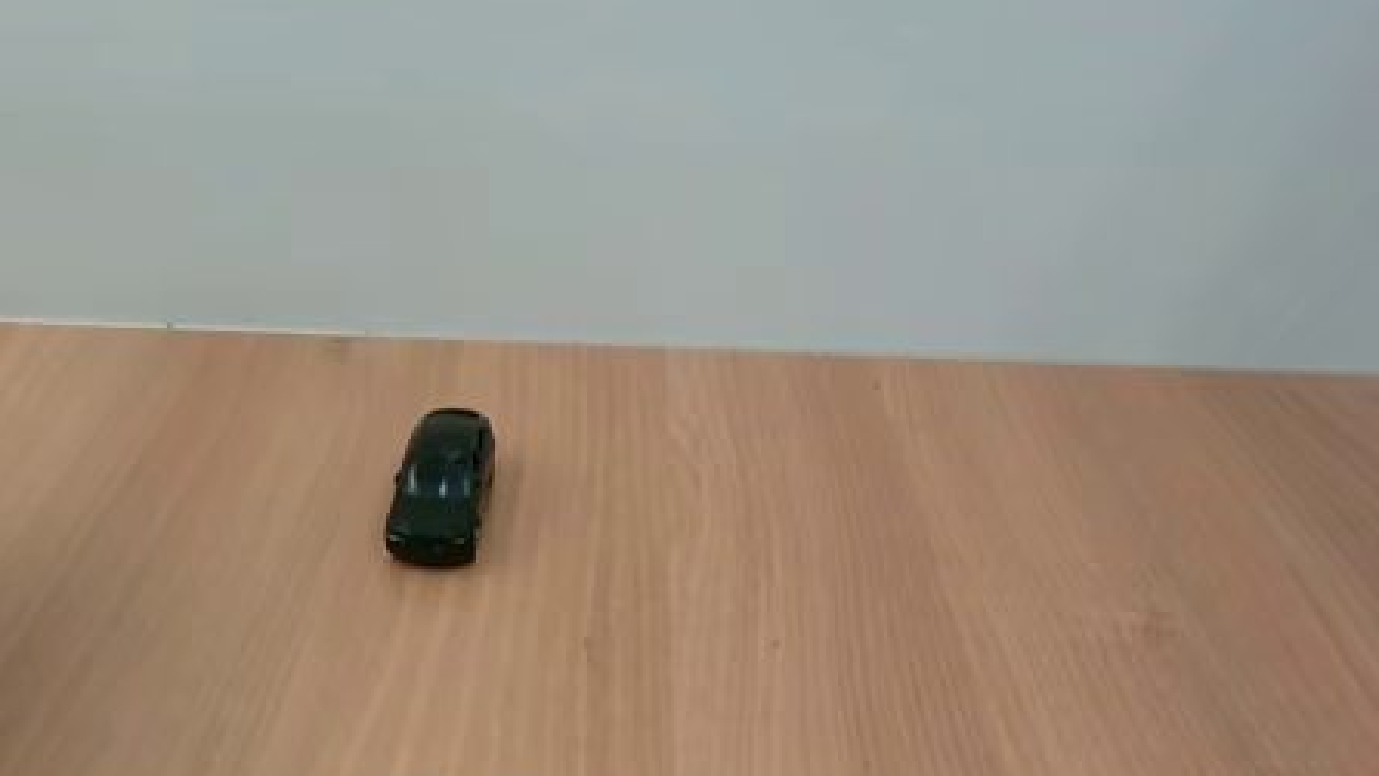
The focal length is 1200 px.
depth reading for the car at [452, 452] (inches) = 15
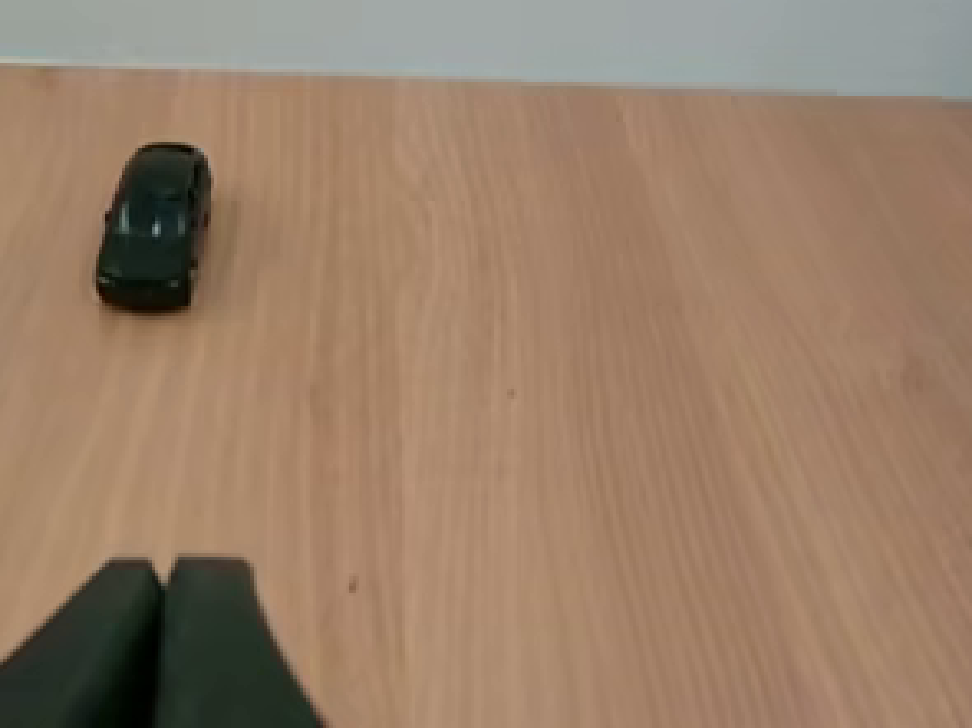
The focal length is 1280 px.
depth reading for the car at [159, 212] (inches) = 15
